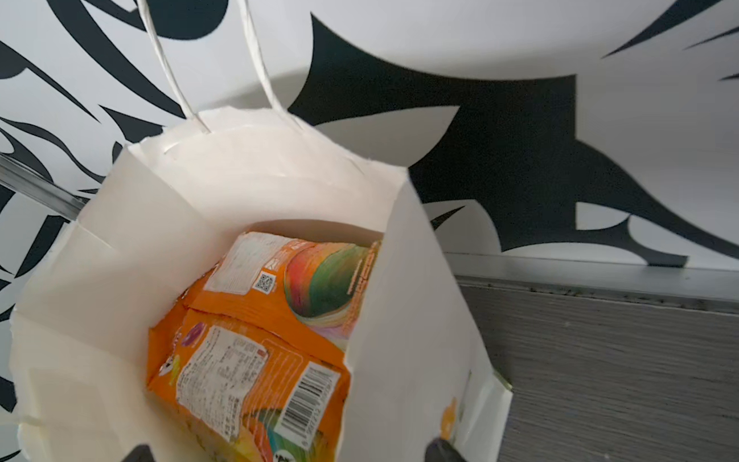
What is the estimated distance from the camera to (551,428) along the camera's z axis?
0.30 m

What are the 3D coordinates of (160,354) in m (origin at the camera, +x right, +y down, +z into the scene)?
(-0.138, 0.077, 0.230)

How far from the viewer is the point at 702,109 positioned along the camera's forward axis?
0.22 metres

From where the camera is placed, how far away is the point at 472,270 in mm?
392

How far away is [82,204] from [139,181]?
51.9 centimetres

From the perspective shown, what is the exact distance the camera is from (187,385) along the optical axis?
0.20 m

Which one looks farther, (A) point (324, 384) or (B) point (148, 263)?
(B) point (148, 263)

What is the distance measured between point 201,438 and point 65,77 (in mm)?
309

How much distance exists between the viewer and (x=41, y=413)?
14.9 cm

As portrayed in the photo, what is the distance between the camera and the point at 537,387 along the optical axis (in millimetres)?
319

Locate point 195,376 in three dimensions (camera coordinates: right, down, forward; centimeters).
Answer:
(-9.8, 7.7, 19.9)

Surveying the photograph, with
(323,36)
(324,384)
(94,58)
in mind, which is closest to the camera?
(324,384)

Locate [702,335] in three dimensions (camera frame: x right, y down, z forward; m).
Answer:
(0.214, 0.065, 0.303)

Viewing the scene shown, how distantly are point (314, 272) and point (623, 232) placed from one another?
0.768 feet

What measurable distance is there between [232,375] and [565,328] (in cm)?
26.0

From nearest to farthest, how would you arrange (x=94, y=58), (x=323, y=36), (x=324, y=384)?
(x=324, y=384) → (x=323, y=36) → (x=94, y=58)

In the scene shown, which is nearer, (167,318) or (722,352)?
(167,318)

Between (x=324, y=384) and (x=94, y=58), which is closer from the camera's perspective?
(x=324, y=384)

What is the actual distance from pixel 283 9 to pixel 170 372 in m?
0.21

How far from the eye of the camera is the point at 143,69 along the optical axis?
0.27 meters

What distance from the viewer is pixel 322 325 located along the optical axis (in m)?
0.19

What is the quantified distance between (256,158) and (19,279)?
613 mm

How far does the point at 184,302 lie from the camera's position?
0.817 ft
